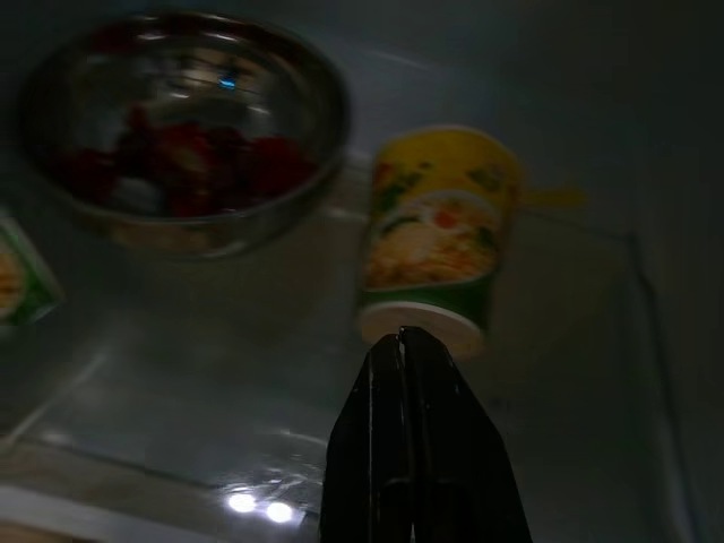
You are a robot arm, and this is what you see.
Operator: Please report the distance between the lens and the spot at 464,257. [centimeters] Leave out the unit.
Robot: 19.4
Operator: Please report the distance between the lens and the spot at 411,345. [centimeters] Leave out the unit.
Robot: 8.8
Operator: Please report the distance between the lens and the spot at 186,74. [centimeters] Leave out the unit.
Robot: 27.0
Operator: Please report the distance between the lens and the spot at 214,84. [centimeters] Leave out the unit.
Robot: 27.5
